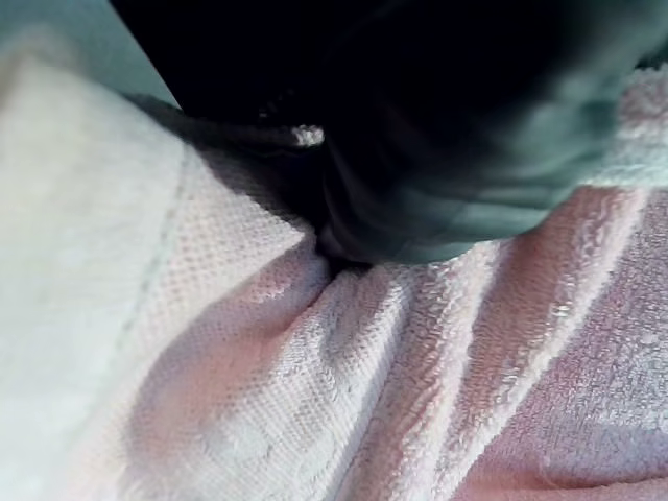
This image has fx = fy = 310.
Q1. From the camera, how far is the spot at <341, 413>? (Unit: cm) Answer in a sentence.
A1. In this image, the depth of the spot at <341, 413> is roughly 7.2 cm.

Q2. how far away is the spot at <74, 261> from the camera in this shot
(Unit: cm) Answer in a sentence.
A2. In camera coordinates, the spot at <74, 261> has a depth of 6.1 cm.

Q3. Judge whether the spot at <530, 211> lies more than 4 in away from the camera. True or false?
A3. False

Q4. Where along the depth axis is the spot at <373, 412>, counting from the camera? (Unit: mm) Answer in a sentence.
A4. In this image, the depth of the spot at <373, 412> is roughly 75 mm.

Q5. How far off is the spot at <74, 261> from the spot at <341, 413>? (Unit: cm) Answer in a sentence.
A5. The estimated distance from the spot at <74, 261> to the spot at <341, 413> is 6.2 cm.

